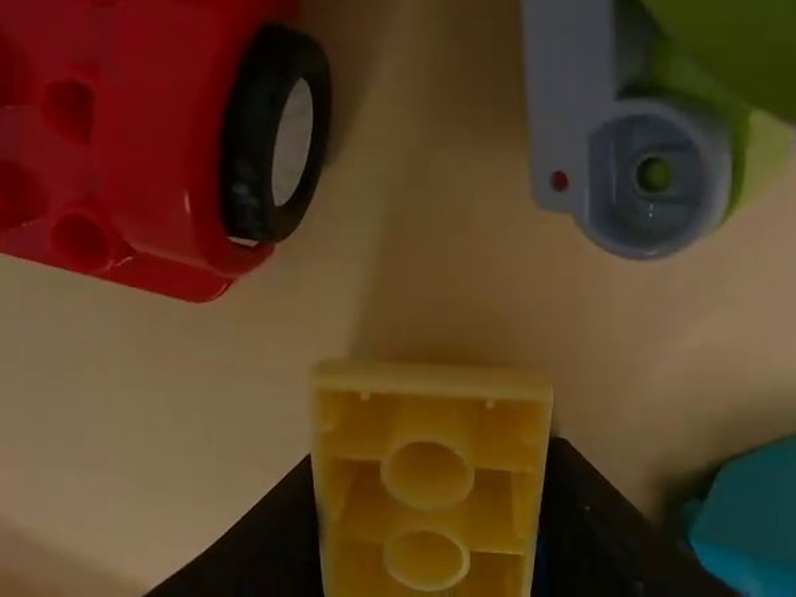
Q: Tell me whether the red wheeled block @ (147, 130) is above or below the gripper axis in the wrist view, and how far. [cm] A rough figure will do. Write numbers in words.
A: Six centimetres up.
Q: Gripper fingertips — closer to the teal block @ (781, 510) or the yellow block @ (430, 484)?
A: The yellow block.
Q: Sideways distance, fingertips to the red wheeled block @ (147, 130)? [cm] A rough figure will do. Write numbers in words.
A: Three centimetres left.
